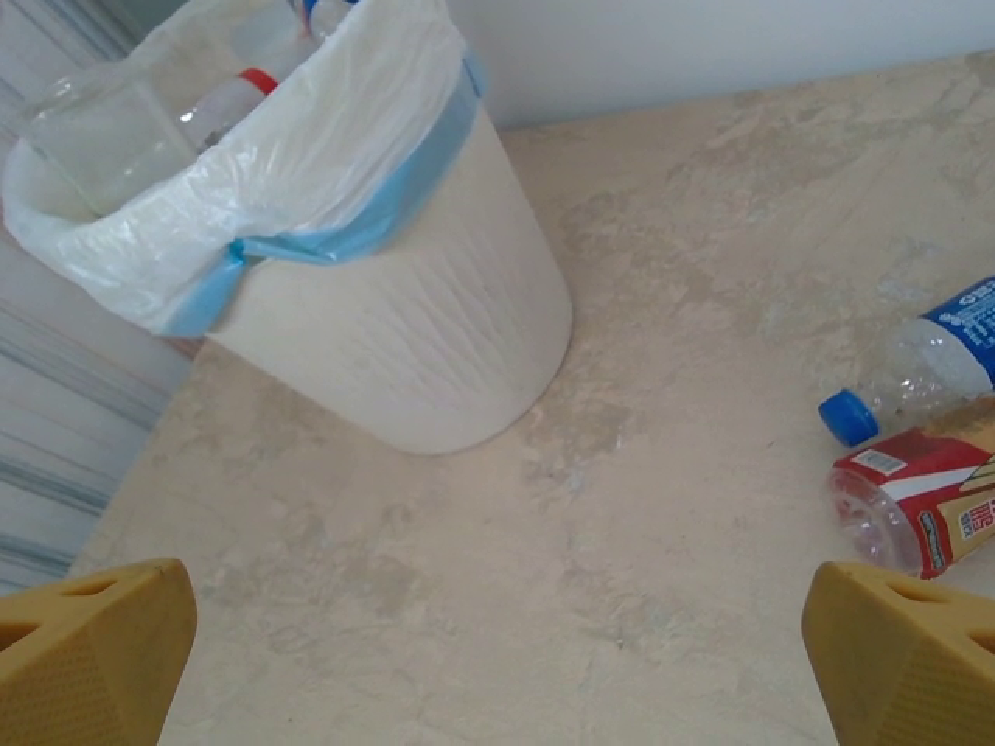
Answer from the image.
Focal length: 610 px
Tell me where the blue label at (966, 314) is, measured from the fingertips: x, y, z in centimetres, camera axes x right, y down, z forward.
[25.0, -6.3, 22.8]
